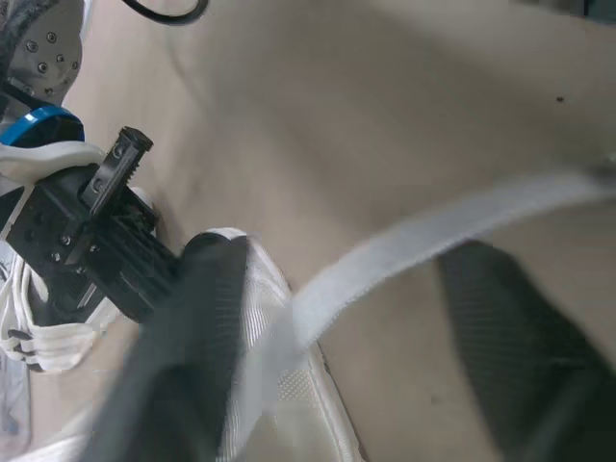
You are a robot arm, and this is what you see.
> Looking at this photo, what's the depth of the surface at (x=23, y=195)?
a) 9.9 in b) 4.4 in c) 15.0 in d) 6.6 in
d) 6.6 in
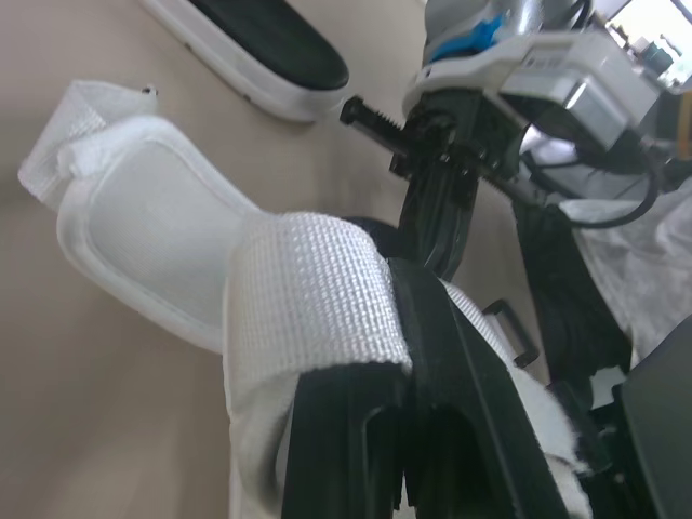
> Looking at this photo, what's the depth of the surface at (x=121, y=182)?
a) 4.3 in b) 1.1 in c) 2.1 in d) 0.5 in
a) 4.3 in
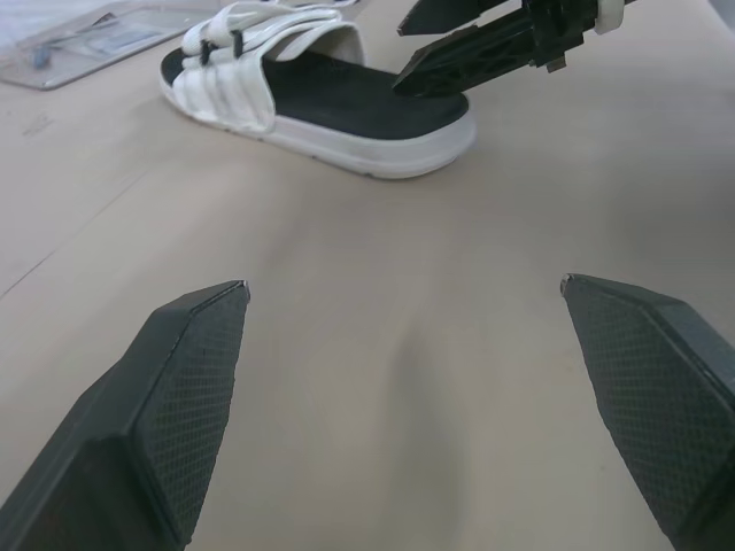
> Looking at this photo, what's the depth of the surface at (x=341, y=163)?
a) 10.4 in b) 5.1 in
a) 10.4 in
